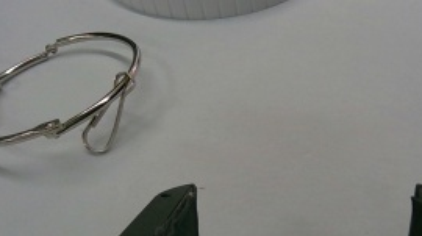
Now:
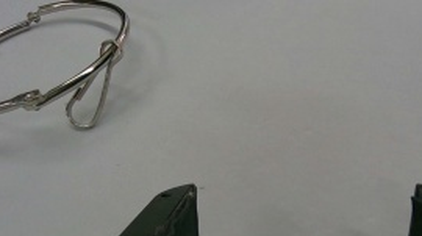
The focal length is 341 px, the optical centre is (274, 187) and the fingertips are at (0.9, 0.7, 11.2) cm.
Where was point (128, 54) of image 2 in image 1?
[139, 83]
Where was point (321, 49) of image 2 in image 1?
[320, 73]
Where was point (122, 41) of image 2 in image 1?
[135, 72]
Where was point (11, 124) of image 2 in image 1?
[32, 150]
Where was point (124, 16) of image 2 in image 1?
[135, 48]
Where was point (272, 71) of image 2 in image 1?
[274, 95]
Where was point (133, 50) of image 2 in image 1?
[144, 79]
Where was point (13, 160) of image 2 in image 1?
[33, 183]
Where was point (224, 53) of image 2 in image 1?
[228, 80]
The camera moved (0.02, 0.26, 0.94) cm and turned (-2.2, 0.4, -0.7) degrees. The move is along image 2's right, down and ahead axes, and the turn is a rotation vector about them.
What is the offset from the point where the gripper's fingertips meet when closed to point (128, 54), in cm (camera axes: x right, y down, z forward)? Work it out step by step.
Match in image 1: (139, 83)
Lens distortion: small, but the parallax is too slight for a reliable depth
Depth: about 17.0 cm
Right of the camera = (x - centre x) * depth / focal length = (128 - 274) * 17.0 / 341 = -7.3 cm
Down from the camera = (y - centre y) * depth / focal length = (54 - 187) * 17.0 / 341 = -6.6 cm
Offset = (right, down, depth) - fingertips = (-7.3, -6.6, 17.0) - (0.9, 0.7, 11.2) = (-8.2, -7.3, 5.8) cm
Between the fingers? no
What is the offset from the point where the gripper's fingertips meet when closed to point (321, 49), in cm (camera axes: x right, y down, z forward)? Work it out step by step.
Match in image 1: (320, 73)
Lens distortion: small, but the parallax is too slight for a reliable depth
Depth: about 17.0 cm
Right of the camera = (x - centre x) * depth / focal length = (321 - 274) * 17.0 / 341 = 2.3 cm
Down from the camera = (y - centre y) * depth / focal length = (49 - 187) * 17.0 / 341 = -6.9 cm
Offset = (right, down, depth) - fingertips = (2.3, -6.9, 17.0) - (0.9, 0.7, 11.2) = (1.4, -7.6, 5.8) cm
Between the fingers? no
